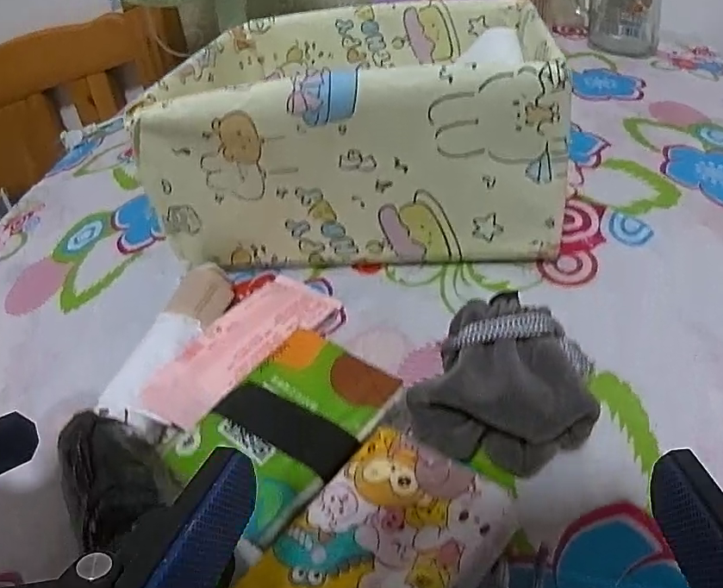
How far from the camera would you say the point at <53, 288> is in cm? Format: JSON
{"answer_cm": 30.7}
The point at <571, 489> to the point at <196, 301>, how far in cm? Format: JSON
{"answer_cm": 17.9}
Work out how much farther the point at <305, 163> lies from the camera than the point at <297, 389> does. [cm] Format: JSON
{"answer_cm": 4.1}
